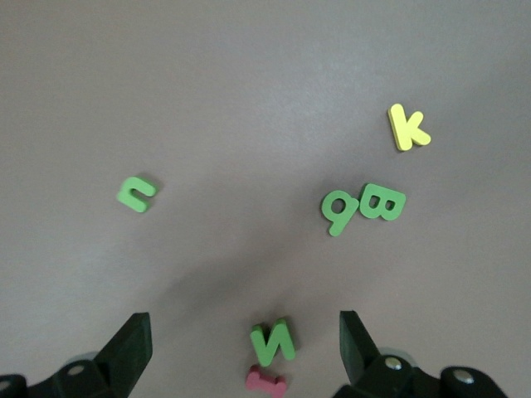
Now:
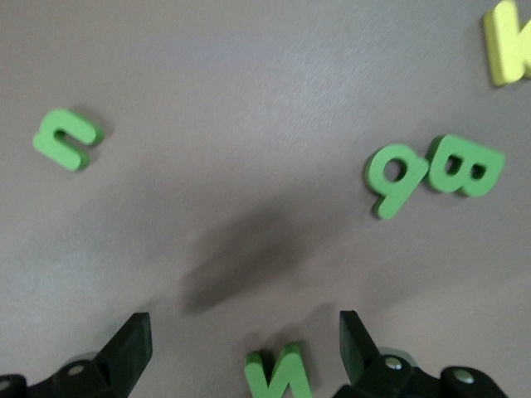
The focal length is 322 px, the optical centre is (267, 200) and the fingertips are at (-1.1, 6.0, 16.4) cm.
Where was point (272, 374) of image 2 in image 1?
[268, 338]
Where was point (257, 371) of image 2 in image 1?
[259, 336]
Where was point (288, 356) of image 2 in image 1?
[278, 325]
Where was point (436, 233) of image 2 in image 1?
[369, 244]
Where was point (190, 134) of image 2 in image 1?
[211, 186]
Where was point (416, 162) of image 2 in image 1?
[351, 201]
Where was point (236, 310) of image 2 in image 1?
[244, 297]
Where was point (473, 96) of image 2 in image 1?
[383, 159]
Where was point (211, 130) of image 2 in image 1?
[224, 183]
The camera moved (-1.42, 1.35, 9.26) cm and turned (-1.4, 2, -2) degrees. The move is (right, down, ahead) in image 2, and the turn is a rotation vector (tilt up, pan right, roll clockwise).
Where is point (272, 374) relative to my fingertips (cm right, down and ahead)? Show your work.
Same point in image 1: (268, 338)
Lens distortion: small
With the camera's turn undone = (268, 338) rotated by (1.4, -2, 2) degrees = (252, 329)
Disparity in y = 329 - 374 = -45 px
Pixels from centre = 329 - 200 = 129 px
Depth = (focal length * move down - pixels from centre * move ahead) / disparity = (322 * 1.35 - 129 * 9.26) / (-45) = (434.7 - 1194.54) / (-45) = -759.84 / (-45) = 16.9 cm
Right of the camera = (x - centre x) * depth / focal length = (272 - 267) * 16.9 / 322 = 0.3 cm
Down from the camera = (y - centre y) * depth / focal length = (374 - 200) * 16.9 / 322 = 9.1 cm
Offset = (right, down, depth) - fingertips = (0.3, 9.1, 16.9) - (-1.1, 6.0, 16.4) = (1.4, 3.1, 0.5) cm
Between the fingers? no
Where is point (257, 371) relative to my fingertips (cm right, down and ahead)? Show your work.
Same point in image 1: (259, 336)
Lens distortion: small
With the camera's turn undone = (259, 336) rotated by (1.4, -2, 2) degrees = (243, 326)
Disparity in y = 326 - 371 = -45 px
Pixels from centre = 326 - 200 = 126 px
Depth = (focal length * move down - pixels from centre * move ahead) / disparity = (322 * 1.35 - 126 * 9.26) / (-45) = (434.7 - 1166.76) / (-45) = -732.06 / (-45) = 16.3 cm
Right of the camera = (x - centre x) * depth / focal length = (257 - 267) * 16.3 / 322 = -0.5 cm
Down from the camera = (y - centre y) * depth / focal length = (371 - 200) * 16.3 / 322 = 8.7 cm
Offset = (right, down, depth) - fingertips = (-0.5, 8.7, 16.3) - (-1.1, 6.0, 16.4) = (0.6, 2.7, -0.1) cm
Between the fingers? no
